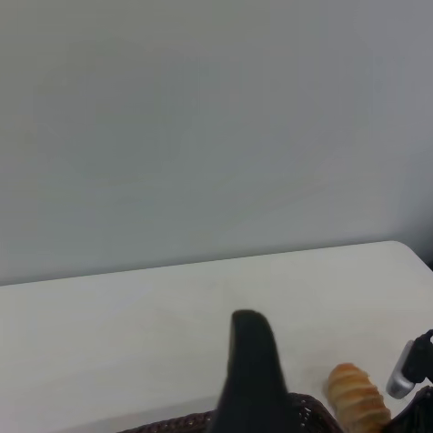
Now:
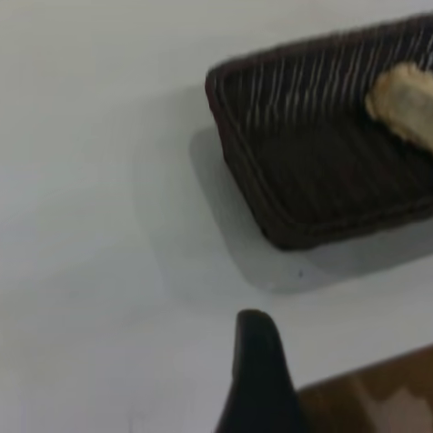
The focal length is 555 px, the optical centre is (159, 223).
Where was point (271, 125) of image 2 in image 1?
out of view
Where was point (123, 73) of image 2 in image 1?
out of view
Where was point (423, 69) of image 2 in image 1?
out of view
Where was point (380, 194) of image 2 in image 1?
out of view
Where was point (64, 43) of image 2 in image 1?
out of view
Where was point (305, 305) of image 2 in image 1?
out of view
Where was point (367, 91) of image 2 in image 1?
out of view
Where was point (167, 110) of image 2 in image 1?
out of view
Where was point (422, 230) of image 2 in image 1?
out of view
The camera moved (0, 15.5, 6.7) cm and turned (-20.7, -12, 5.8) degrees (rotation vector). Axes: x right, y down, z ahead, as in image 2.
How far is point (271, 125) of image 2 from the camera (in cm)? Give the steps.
Match in image 1: out of view, so can't triangulate
Depth: about 57.1 cm
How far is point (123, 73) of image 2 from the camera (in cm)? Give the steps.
Match in image 1: out of view, so can't triangulate
Depth: about 62.6 cm
